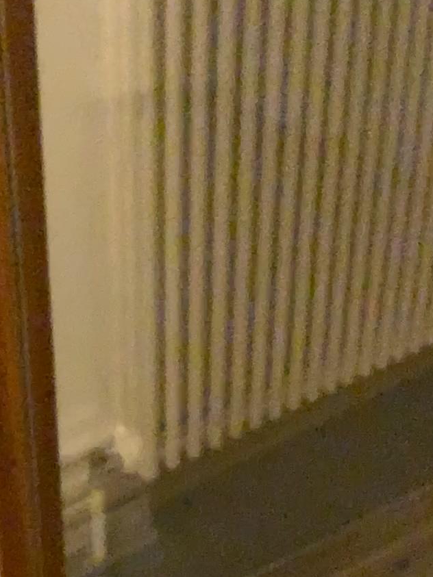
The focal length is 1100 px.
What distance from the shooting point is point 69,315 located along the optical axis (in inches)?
66.6

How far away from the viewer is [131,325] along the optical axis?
1623 mm

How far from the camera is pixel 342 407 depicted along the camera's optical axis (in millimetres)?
2169

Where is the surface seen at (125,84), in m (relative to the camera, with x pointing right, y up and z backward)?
(-0.12, 0.27, -1.49)

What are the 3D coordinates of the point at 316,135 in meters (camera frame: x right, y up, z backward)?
(0.15, 0.23, -1.74)

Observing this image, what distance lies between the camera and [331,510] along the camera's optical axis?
7.45 feet

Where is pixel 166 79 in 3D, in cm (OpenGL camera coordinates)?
(-7, 28, -151)

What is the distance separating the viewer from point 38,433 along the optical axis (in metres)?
0.74

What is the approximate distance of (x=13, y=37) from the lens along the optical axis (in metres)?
0.63

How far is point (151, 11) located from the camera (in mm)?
1455

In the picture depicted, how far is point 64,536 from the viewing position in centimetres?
178

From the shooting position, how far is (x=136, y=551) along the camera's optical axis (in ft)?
6.18
